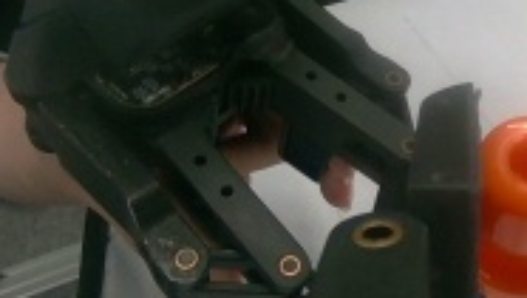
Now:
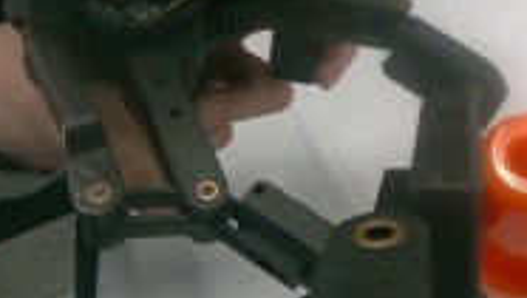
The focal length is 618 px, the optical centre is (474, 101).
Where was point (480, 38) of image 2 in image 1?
[480, 47]
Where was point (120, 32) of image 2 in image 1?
moved
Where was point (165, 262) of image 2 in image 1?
hidden
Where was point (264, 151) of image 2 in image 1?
hidden
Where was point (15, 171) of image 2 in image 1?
moved
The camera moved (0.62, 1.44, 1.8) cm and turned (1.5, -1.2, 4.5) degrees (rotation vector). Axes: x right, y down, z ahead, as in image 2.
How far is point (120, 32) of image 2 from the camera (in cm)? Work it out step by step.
Same point in image 1: it moved, so can't triangulate
Depth ≈ 15.9 cm
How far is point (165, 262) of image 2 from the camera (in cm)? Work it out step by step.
Same point in image 1: hidden, so can't triangulate
Depth ≈ 27.1 cm
